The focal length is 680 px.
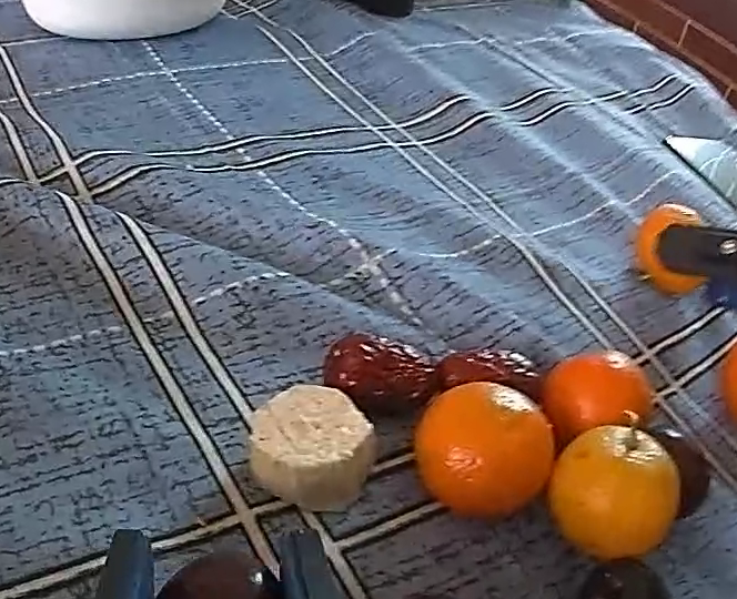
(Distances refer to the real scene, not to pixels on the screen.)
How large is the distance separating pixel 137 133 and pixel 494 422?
187 mm

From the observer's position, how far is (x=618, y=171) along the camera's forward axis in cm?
33.8

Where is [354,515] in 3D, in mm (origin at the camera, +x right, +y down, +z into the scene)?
(-2, 53, 162)

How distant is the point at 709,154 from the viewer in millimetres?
394

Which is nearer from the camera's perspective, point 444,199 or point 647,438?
point 647,438

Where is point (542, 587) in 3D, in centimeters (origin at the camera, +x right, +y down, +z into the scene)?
(4.7, 7.0, 15.9)

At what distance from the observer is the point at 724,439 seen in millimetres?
216

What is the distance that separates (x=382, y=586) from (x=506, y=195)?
0.625ft

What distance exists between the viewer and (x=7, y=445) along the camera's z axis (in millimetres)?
149

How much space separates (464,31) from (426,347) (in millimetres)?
308

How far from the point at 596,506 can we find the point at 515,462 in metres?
0.023

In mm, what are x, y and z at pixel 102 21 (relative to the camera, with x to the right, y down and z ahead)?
(-125, -143, 303)

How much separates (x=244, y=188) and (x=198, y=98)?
7.2 cm

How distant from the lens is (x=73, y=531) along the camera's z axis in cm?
13.8

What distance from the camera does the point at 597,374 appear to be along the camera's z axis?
7.19 inches

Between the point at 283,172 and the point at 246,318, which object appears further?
the point at 283,172

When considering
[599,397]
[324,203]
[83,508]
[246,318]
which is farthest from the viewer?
[324,203]

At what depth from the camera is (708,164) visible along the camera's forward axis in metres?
0.382

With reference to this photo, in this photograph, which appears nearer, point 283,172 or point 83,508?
point 83,508

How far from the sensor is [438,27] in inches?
17.14

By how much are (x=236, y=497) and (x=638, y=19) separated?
1.150 metres

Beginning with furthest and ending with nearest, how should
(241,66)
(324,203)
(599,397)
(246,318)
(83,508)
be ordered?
(241,66) > (324,203) > (246,318) > (599,397) > (83,508)

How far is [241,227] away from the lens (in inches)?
8.97
